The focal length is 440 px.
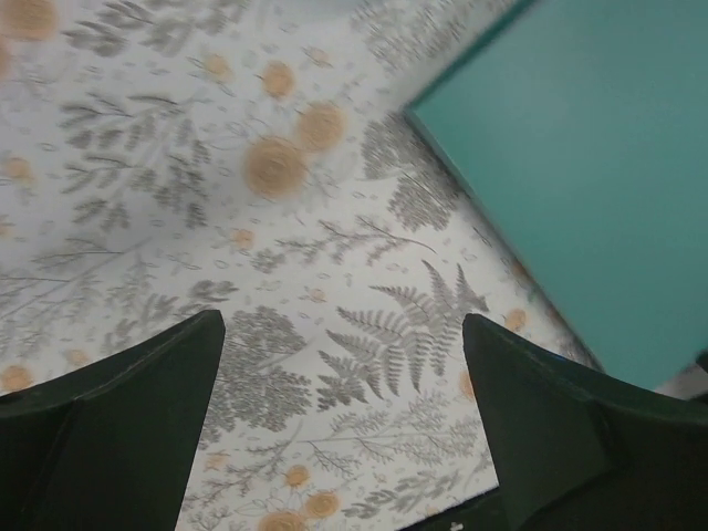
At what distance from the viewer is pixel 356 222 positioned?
1.000 feet

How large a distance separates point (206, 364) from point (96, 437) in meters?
0.058

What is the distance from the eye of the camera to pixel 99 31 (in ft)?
0.823

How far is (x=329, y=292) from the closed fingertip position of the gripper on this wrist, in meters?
0.168

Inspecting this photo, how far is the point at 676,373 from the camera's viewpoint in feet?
1.243

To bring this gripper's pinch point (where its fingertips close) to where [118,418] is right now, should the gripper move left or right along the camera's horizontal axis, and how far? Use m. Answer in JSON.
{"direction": "left", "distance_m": 0.042}

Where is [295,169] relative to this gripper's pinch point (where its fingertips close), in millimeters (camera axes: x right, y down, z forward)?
(-31, -84, 140)

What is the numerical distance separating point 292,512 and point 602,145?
38.2 centimetres

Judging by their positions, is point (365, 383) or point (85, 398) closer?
point (85, 398)

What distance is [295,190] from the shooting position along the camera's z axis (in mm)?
293

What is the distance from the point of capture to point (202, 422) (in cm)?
13.1

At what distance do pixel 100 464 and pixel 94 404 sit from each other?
1.1 centimetres

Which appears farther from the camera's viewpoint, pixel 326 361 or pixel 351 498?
pixel 351 498

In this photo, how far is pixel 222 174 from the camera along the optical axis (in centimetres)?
28.3

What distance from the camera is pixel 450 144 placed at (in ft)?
0.972

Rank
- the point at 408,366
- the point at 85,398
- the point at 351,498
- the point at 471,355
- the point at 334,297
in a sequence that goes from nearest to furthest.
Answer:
1. the point at 85,398
2. the point at 471,355
3. the point at 334,297
4. the point at 408,366
5. the point at 351,498

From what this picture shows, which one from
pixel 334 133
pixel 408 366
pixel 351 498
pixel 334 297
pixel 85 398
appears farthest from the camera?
pixel 351 498

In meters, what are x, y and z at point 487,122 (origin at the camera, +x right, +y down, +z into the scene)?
(0.097, -0.101, 0.295)

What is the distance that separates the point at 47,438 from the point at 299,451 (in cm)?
31.5

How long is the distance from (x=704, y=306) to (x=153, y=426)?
431 millimetres

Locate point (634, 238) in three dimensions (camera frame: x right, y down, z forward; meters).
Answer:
(0.225, -0.024, 0.334)

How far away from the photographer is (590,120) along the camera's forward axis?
0.304 m

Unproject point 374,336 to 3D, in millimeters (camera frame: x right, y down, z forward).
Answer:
(22, 51, 332)

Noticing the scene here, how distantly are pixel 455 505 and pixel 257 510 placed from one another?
17.9 centimetres

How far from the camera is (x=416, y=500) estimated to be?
15.17 inches

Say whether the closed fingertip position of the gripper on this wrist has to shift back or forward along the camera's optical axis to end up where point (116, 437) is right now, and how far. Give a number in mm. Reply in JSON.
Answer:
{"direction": "back", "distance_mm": 68}

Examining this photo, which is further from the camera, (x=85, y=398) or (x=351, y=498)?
(x=351, y=498)
